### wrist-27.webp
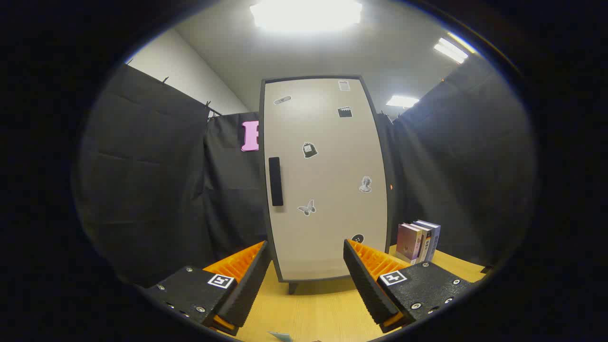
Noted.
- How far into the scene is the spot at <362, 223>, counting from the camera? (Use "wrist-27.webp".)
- Looking through the camera, the spot at <362, 223> is about 39.2cm away.
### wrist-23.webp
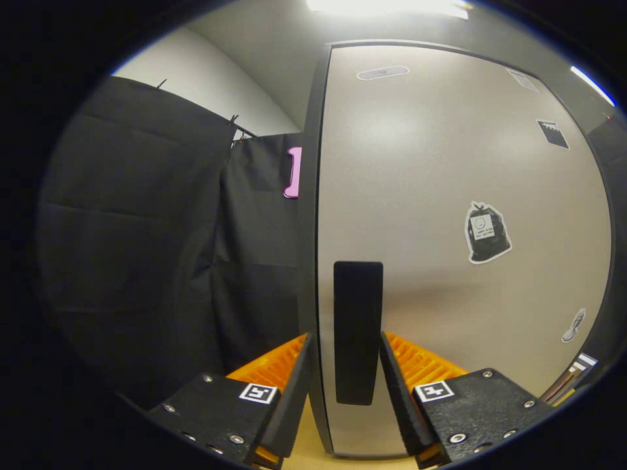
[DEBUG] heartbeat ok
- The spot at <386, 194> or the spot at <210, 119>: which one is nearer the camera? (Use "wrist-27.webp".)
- Between the spot at <210, 119> and the spot at <386, 194>, the nearer to the camera turns out to be the spot at <386, 194>.
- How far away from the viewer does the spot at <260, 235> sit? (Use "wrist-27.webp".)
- Measured from the camera, the spot at <260, 235> is 102.5cm away.
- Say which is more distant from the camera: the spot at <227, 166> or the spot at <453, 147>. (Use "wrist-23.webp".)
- Of the spot at <227, 166> and the spot at <453, 147>, the camera is farther from the spot at <227, 166>.
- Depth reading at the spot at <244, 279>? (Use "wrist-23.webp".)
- Looking through the camera, the spot at <244, 279> is about 90.6cm away.
